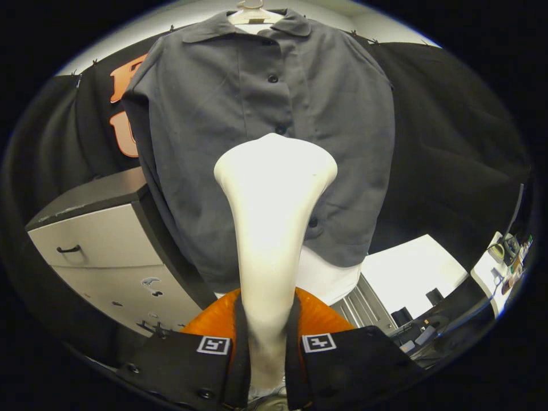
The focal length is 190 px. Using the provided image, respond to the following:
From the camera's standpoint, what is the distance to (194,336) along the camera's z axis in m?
0.06

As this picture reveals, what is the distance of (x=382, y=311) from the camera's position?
0.47 m

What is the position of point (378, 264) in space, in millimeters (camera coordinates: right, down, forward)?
(434, 274, 651)

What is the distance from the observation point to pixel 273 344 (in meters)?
0.09

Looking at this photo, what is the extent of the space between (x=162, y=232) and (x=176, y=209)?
0.256 ft

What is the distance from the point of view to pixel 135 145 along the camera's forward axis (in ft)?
2.40

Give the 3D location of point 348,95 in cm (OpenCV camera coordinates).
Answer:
(12.1, -20.5, 23.3)

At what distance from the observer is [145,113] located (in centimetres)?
17.1

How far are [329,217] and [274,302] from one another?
23.2 cm

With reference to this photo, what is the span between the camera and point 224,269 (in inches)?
11.50

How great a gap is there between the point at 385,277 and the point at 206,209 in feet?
2.29

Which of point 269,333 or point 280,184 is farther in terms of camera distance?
point 280,184

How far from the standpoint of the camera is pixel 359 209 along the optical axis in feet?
1.01

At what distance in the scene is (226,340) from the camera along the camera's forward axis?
6.0 cm

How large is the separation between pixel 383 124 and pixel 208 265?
398mm

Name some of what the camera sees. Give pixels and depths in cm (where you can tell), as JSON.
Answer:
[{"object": "white table", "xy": [410, 268], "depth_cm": 59.8}, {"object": "dark grey button-up shirt", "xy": [216, 114], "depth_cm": 21.8}, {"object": "hanger", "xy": [253, 12]}, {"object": "drawer cabinet", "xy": [102, 251]}, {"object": "white garment steamer", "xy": [270, 217], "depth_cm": 11.7}, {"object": "cluttered desk", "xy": [502, 257]}]

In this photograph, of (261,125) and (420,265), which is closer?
(261,125)

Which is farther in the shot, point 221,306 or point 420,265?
point 420,265
